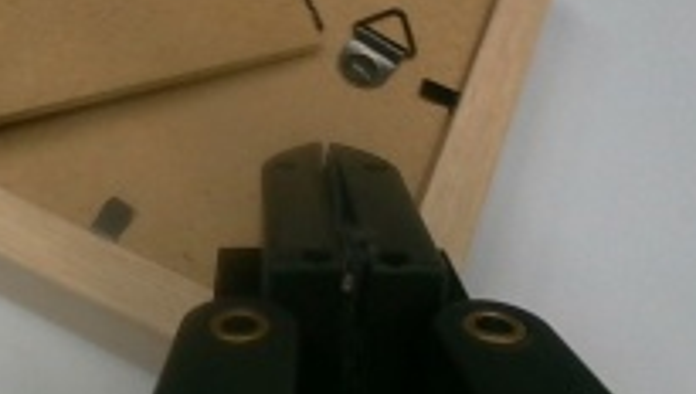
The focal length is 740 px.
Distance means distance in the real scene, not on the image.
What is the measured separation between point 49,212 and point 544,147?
11.3 centimetres

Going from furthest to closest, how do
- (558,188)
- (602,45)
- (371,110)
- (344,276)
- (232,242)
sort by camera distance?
(602,45) > (558,188) > (371,110) > (232,242) > (344,276)

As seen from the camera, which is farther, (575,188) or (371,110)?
(575,188)

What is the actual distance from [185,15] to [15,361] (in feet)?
0.214

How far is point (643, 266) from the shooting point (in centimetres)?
15.8

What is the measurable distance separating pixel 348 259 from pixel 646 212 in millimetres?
107

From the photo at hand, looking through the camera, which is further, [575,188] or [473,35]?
[575,188]

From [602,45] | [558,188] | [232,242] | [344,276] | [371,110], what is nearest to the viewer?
[344,276]

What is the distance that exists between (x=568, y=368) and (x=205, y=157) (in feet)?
0.184

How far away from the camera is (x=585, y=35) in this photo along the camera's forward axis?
186 millimetres

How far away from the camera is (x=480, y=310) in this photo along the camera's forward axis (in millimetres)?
76

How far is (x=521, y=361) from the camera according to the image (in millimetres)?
69

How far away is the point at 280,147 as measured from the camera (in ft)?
0.358

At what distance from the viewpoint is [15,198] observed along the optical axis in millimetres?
87

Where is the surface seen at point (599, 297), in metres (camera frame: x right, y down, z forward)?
(0.048, 0.019, 0.152)

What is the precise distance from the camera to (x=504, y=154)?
6.47 inches

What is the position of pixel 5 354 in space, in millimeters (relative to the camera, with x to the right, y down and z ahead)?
(-59, 27, 121)

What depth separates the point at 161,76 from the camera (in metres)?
0.103

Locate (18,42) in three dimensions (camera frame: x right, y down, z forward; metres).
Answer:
(-0.046, -0.022, 0.097)

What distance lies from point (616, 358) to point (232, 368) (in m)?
0.103

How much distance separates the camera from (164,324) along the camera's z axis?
3.39 inches

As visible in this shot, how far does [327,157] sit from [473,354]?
0.125 feet

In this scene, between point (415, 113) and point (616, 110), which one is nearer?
point (415, 113)
